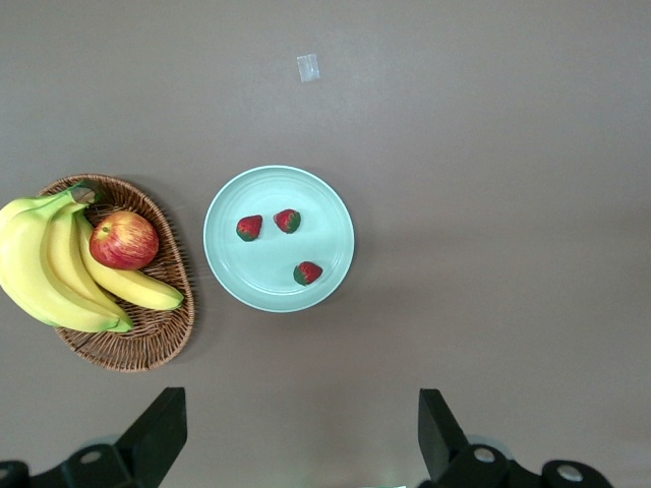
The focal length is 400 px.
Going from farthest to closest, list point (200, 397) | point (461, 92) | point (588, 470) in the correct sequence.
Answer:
point (200, 397), point (461, 92), point (588, 470)

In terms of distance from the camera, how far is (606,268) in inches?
21.40

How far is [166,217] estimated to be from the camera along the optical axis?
53.8 cm

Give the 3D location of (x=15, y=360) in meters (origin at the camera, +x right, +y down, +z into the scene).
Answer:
(-0.475, 0.170, 0.593)

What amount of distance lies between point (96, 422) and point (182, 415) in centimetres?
60.4

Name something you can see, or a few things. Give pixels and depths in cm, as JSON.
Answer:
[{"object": "plate", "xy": [267, 280], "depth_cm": 54.9}]

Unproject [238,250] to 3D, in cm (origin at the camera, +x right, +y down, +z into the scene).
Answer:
(-12.3, 0.3, 54.0)

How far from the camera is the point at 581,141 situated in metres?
0.505

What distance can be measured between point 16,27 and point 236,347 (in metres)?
0.497

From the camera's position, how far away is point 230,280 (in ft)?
1.764

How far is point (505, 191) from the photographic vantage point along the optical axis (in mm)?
522

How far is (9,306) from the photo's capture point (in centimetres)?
57.3

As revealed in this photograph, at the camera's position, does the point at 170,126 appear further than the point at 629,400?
No

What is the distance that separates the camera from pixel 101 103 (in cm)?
50.5

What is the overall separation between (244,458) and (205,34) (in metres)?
0.619

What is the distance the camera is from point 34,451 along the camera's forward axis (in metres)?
0.633

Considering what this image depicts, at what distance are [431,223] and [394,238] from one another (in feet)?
0.179

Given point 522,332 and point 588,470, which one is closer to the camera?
point 588,470
